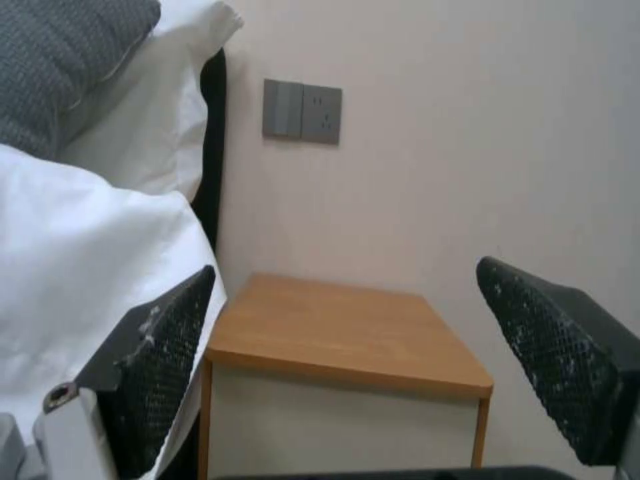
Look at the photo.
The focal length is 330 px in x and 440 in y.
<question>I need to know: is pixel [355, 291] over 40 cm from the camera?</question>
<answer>Yep</answer>
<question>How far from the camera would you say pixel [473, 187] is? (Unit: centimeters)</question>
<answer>72.1</answer>
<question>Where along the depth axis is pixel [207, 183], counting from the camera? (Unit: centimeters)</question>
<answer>66.8</answer>
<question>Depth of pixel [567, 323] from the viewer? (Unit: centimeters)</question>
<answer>8.0</answer>
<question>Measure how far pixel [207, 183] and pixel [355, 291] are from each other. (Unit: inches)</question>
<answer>13.9</answer>
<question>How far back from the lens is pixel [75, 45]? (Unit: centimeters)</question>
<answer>39.8</answer>
